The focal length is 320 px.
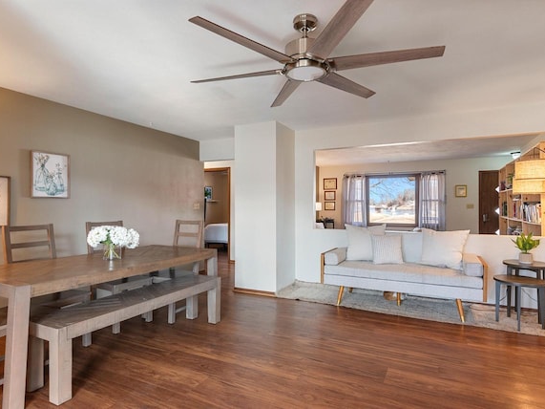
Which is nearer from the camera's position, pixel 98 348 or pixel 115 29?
pixel 115 29

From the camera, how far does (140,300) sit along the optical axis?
2.57 m

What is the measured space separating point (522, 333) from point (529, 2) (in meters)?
2.82

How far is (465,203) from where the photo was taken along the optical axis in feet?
24.4

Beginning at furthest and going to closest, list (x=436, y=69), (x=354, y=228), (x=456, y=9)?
(x=354, y=228)
(x=436, y=69)
(x=456, y=9)

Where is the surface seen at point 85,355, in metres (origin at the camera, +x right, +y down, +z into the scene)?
(-1.51, 1.22, 2.64)

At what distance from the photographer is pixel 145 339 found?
2.96 meters

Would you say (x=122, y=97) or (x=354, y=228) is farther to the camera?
(x=354, y=228)

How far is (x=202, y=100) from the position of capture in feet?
11.8

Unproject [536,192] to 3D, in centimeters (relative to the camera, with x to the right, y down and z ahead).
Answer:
(300, -14, 365)

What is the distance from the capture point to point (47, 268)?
237cm

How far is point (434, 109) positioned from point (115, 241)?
12.2 ft

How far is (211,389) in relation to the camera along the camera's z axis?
216 centimetres

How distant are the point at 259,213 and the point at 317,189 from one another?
4.69 m

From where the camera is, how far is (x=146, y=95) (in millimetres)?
3421

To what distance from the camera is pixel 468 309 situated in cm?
377

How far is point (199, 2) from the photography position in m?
1.87

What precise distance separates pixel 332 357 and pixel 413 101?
278 centimetres

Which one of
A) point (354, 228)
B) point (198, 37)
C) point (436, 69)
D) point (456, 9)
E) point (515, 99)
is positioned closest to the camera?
point (456, 9)

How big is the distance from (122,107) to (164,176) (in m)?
1.44

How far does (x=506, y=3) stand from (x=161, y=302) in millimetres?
3117

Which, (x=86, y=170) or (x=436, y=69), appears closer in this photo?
(x=436, y=69)

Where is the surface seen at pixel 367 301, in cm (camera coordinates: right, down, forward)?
(120, 121, 405)
